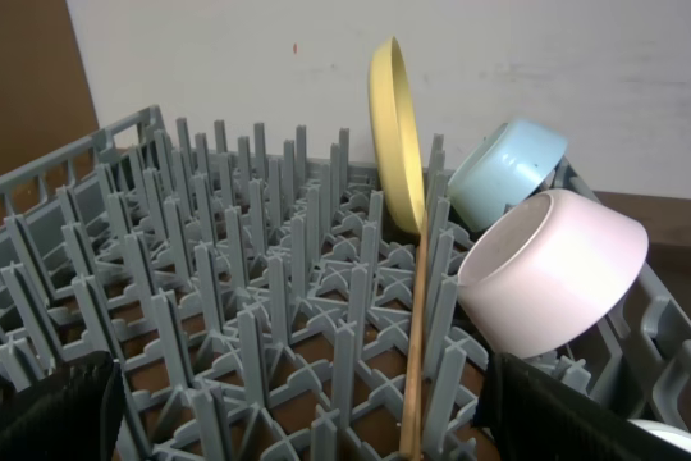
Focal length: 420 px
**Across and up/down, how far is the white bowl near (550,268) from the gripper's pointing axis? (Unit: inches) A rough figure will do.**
right 5 inches; down 2 inches

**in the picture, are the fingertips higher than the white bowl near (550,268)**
no

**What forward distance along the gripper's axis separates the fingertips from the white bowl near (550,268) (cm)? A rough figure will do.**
12 centimetres

